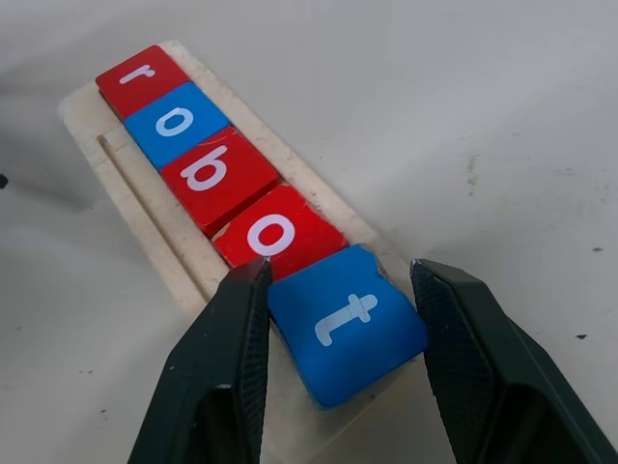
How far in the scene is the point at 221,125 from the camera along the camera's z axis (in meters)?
0.139

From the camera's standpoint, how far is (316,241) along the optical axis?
11.2 cm

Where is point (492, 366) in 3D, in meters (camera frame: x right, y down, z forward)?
(0.032, 0.023, 0.063)

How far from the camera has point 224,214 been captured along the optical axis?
12.1cm

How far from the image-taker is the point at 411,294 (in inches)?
4.21

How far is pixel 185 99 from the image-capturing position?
14.8 centimetres

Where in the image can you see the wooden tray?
[146,228]

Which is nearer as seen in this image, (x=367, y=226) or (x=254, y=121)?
(x=367, y=226)

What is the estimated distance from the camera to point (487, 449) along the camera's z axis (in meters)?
0.066

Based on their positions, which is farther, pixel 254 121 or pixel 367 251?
pixel 254 121

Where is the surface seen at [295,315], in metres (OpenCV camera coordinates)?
(-0.002, 0.021, 0.096)

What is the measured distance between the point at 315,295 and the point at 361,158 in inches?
2.33

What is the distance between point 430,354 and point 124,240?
10.6cm

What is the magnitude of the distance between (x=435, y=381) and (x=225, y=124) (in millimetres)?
108

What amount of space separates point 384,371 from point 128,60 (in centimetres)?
16.1

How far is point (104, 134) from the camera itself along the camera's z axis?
154 mm

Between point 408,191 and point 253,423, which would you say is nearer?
point 253,423

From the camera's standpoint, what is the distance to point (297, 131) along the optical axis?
14.5cm
